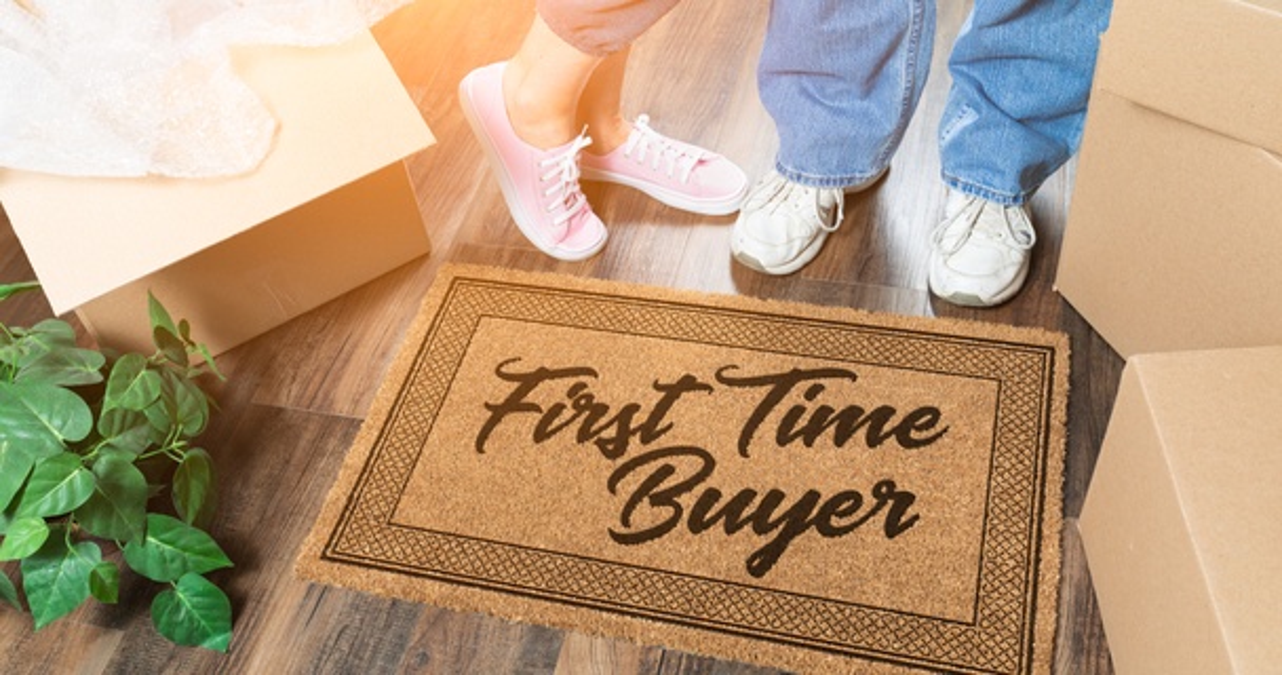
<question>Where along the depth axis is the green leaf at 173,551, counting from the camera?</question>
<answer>6 feet</answer>
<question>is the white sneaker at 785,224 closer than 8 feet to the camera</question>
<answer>yep</answer>
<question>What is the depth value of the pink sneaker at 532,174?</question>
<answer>7 feet</answer>
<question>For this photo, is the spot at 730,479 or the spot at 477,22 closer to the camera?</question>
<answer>the spot at 730,479</answer>
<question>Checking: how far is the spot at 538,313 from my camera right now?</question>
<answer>7 feet</answer>
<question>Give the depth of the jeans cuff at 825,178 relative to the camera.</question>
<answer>7 feet</answer>
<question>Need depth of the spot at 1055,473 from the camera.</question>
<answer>6 feet</answer>
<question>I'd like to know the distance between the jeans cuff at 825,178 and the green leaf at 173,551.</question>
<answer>3 feet</answer>
